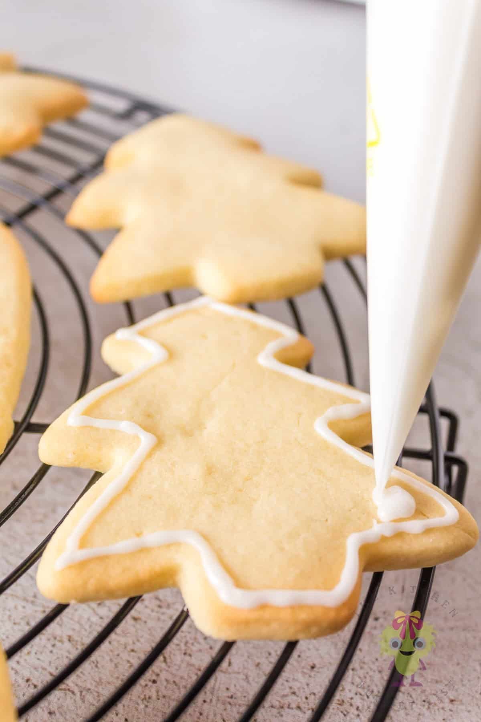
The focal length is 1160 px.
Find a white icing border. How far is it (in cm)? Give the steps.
Position in the image: (196, 538)
Edge pixels: (72, 408), (450, 524)
Apparent size = sqrt((450 - 72)^2 + (524 - 408)^2) = 395 px
Real size ≈ 8.0 cm
Distance = focal length * real size / apparent size = 1160 * 8.0 / 395 = 23.5 cm
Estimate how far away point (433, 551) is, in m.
0.235
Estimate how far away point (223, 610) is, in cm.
22.1
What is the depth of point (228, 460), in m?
0.246
